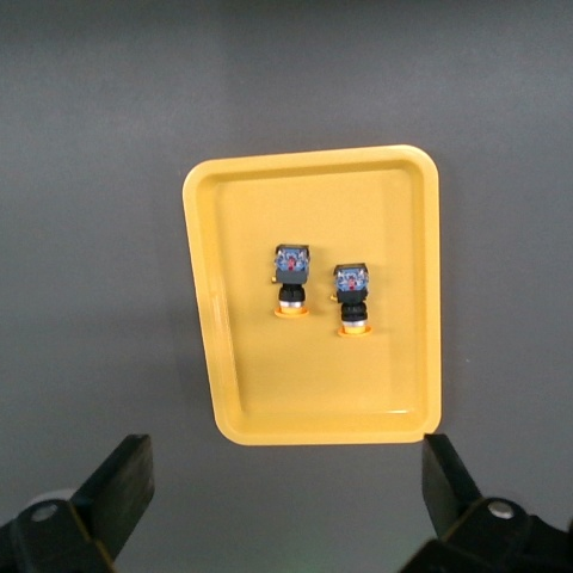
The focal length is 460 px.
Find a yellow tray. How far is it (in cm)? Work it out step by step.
Pixel: (290, 382)
Edge pixels: (309, 153), (317, 443)
Size in the image = √((317 − 309)² + (443 − 153)²) = 290 px
Physical size ≈ 33.3 cm
Distance from the camera = focal length × physical size ÷ size in the image = 460 × 33.3 ÷ 290 = 52.8 cm
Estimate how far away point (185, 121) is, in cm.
49.7
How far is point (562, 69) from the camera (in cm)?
45.0
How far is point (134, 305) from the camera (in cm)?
55.7
